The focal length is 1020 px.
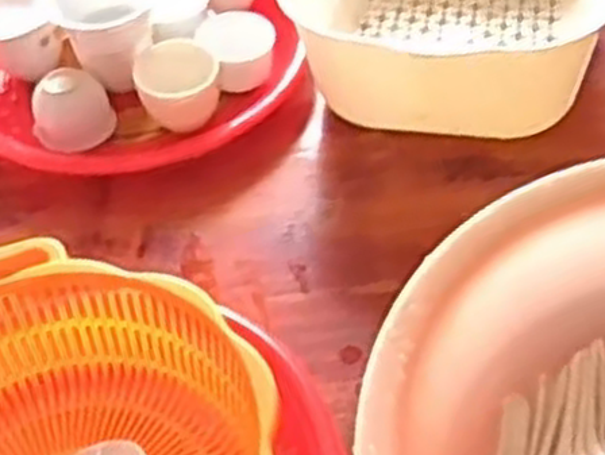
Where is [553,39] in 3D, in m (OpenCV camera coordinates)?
(0.185, -0.139, 0.736)

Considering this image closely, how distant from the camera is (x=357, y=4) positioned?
0.791m

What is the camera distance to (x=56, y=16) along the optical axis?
27.08 inches

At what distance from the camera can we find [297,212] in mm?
660

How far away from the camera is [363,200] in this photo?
0.665 metres

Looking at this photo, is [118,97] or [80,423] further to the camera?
[118,97]

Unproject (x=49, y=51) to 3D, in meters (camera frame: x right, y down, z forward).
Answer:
(-0.181, -0.127, 0.733)

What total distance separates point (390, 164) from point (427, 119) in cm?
3.9

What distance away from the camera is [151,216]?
660mm

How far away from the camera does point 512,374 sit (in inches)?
20.63

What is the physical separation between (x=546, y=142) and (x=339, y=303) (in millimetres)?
184

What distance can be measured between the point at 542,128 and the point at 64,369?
33.5cm

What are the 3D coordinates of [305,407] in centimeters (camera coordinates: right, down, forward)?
(0.2, 9.1, 52.6)

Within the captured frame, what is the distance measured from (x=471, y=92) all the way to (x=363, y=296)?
0.526ft

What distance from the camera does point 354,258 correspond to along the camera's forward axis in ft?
2.085

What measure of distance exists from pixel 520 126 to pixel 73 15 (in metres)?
0.310

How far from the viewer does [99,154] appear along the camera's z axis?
69.8cm

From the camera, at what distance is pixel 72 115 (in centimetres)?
69.7

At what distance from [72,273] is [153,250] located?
11.1cm
